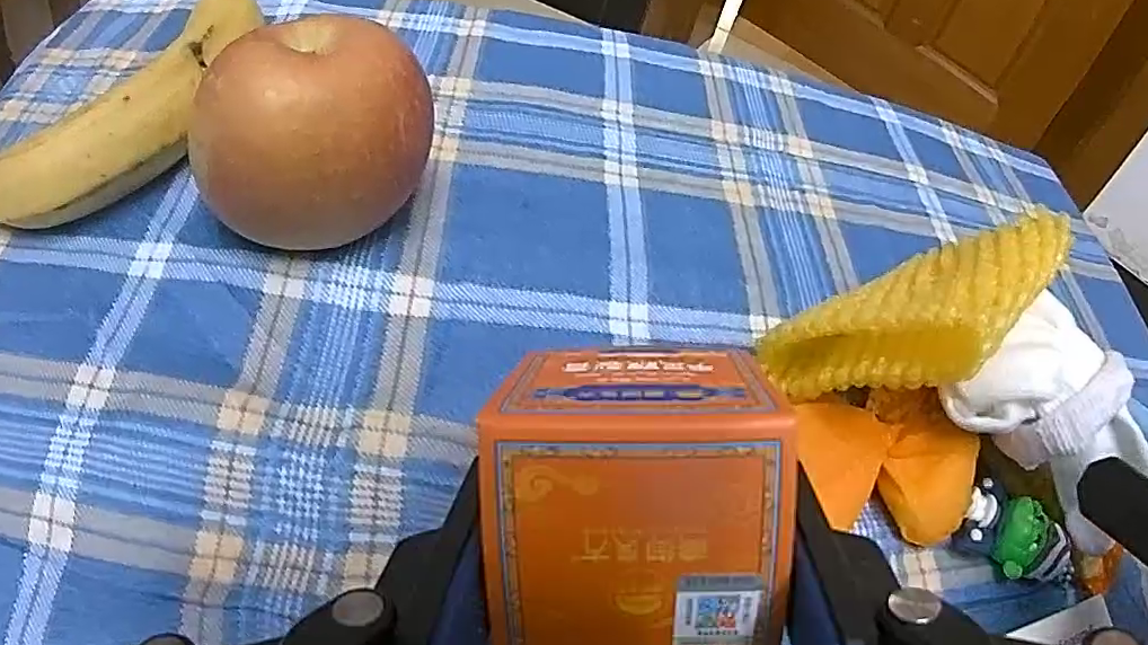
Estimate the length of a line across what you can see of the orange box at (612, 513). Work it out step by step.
True size ≈ 4.4 cm
Opposite edges: (478, 517), (795, 508)
Size in the image = sqrt((795 - 478)^2 + (517 - 508)^2) = 317 px
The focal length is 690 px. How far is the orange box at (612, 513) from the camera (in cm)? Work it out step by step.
Distance from the camera = focal length * true size / size in the image = 690 * 4.4 / 317 = 9.6 cm
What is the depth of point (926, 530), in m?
0.180
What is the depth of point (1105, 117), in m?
1.080
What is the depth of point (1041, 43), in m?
1.244
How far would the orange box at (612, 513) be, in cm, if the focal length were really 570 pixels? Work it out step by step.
Distance from the camera = focal length * true size / size in the image = 570 * 4.4 / 317 = 7.9 cm
